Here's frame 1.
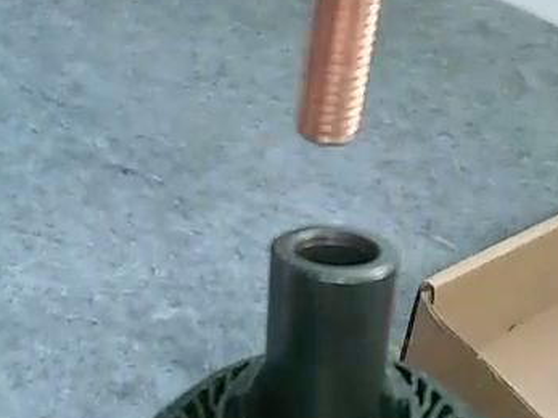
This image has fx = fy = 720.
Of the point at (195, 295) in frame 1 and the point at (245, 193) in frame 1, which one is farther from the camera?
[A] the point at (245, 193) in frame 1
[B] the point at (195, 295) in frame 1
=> A
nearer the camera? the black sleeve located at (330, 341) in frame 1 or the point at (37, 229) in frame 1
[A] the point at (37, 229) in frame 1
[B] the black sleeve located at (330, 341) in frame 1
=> B
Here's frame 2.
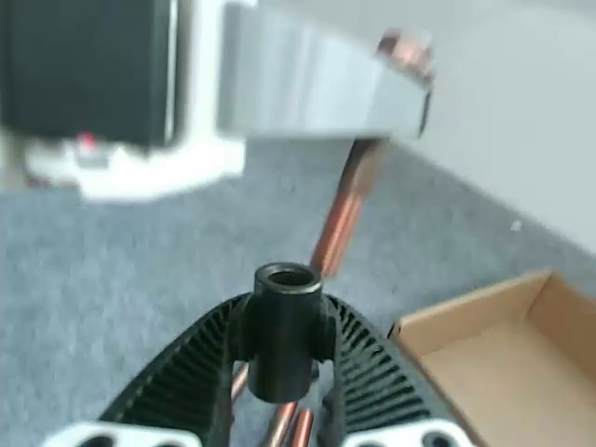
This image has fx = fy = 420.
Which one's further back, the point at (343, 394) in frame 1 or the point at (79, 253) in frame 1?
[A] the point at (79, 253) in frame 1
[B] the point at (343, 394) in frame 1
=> A
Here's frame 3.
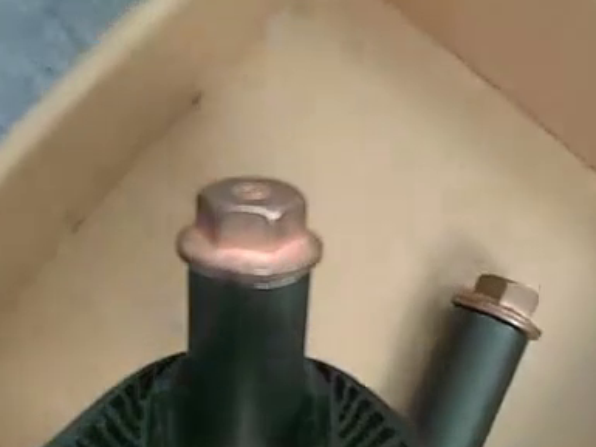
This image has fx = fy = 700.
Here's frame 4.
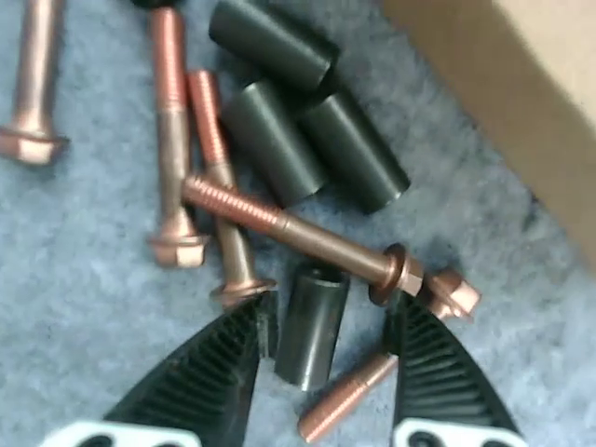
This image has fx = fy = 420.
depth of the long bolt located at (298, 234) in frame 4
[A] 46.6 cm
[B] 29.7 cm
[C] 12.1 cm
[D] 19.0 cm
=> C
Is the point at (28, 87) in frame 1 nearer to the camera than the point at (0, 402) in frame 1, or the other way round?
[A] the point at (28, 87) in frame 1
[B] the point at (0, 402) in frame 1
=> B
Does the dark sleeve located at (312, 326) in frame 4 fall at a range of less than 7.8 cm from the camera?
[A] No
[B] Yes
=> A
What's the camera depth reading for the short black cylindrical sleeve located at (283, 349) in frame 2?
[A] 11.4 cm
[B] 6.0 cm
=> A
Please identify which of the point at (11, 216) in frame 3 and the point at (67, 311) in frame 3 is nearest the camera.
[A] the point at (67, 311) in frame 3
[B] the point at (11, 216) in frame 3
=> B
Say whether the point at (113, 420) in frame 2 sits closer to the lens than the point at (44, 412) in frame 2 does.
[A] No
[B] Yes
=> B
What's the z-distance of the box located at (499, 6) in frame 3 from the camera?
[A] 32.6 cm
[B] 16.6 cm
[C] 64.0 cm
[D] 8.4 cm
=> B
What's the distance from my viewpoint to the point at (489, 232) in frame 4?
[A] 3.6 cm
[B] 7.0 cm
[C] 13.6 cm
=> C
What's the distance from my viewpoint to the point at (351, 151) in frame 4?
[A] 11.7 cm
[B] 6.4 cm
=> A
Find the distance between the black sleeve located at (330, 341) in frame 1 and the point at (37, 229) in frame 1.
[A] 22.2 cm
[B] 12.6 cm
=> A
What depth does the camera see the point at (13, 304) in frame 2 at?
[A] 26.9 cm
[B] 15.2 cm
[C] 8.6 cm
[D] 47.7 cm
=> A
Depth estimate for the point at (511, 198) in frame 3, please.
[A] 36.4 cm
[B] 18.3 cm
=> B
